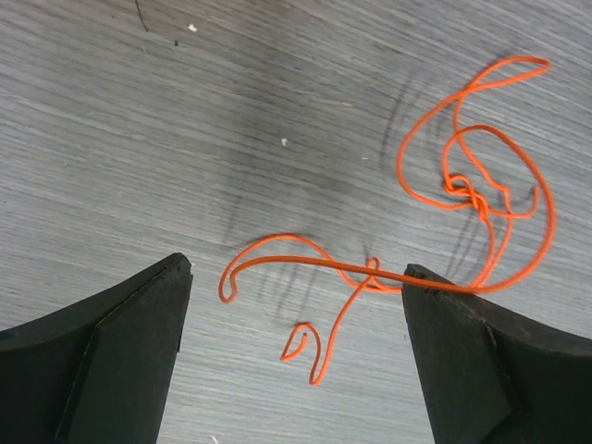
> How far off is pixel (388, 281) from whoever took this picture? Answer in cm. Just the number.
20.4
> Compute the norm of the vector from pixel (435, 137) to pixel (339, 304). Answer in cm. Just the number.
9.5
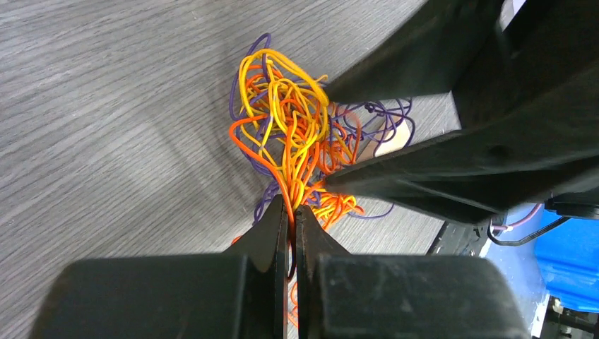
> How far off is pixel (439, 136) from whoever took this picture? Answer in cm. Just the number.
11.9
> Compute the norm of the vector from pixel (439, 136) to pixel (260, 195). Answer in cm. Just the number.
11.5
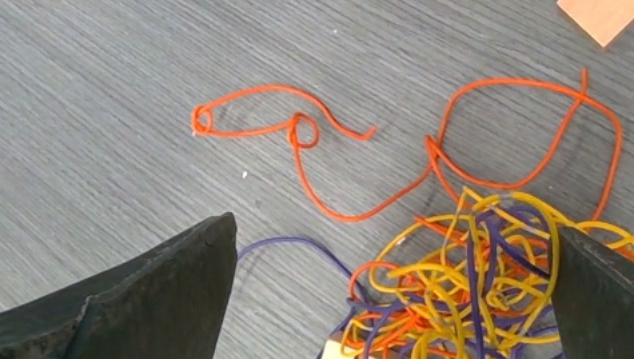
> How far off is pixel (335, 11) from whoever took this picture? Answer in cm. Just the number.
25.9
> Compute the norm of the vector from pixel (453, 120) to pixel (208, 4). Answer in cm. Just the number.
13.4
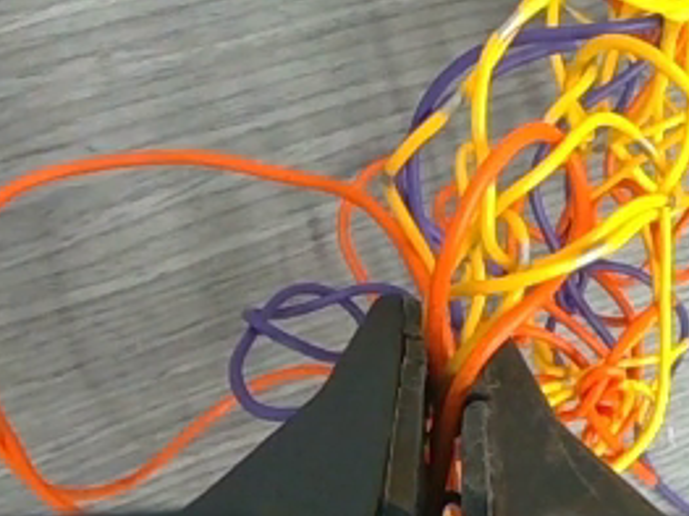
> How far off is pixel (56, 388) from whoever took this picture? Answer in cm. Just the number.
21.4
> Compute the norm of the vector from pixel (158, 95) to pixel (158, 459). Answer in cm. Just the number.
6.8
